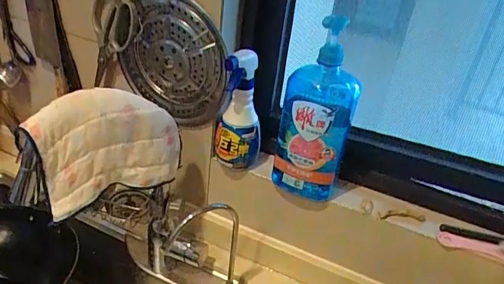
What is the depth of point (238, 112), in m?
0.671
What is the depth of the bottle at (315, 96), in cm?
66.0
